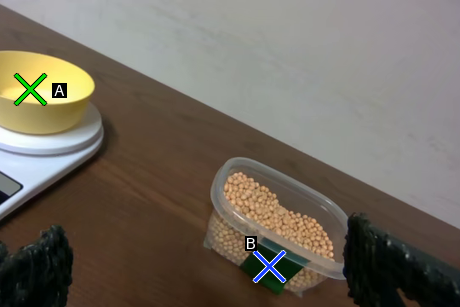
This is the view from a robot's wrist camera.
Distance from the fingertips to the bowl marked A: thirty-four centimetres.
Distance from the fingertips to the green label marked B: twenty centimetres.
